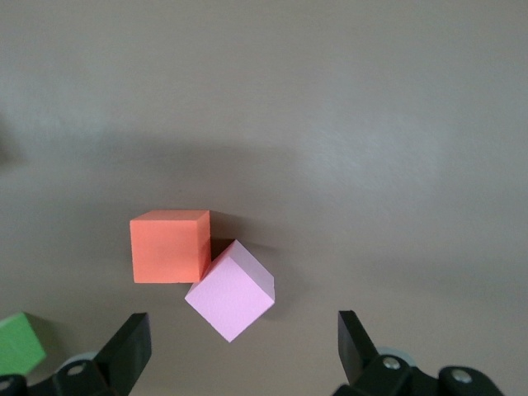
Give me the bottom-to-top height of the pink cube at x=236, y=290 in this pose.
2.5 inches

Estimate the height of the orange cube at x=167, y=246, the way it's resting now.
2.4 inches

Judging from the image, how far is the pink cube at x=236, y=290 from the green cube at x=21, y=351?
10.4 inches

